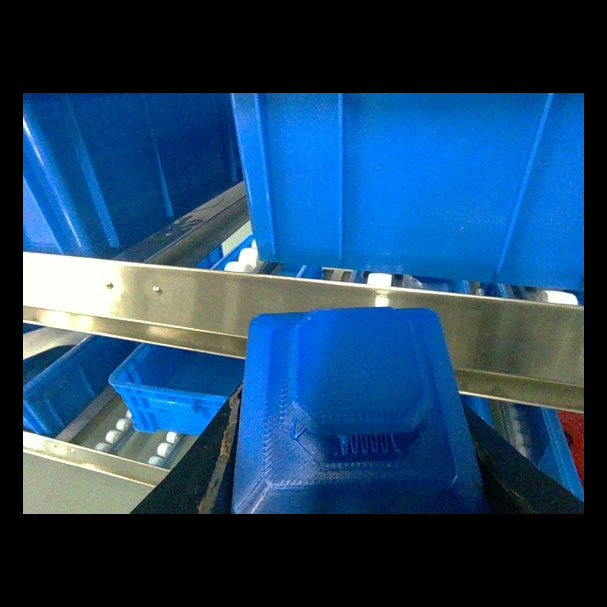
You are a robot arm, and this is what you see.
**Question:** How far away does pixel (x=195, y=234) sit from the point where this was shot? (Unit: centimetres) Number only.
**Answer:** 42.6

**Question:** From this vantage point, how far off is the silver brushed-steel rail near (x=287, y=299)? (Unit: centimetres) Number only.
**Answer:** 31.4

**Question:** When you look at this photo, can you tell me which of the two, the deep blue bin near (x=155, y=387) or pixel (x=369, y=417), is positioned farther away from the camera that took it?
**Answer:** deep blue bin near (x=155, y=387)

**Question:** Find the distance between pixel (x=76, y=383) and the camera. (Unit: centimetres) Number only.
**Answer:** 84.1

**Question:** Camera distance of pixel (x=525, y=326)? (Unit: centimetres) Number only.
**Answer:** 28.4

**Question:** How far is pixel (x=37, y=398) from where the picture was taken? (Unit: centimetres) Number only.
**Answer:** 75.5

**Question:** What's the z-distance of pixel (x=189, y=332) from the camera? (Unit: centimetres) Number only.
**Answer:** 35.5

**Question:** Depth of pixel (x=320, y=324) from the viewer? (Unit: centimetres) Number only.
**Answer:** 7.7

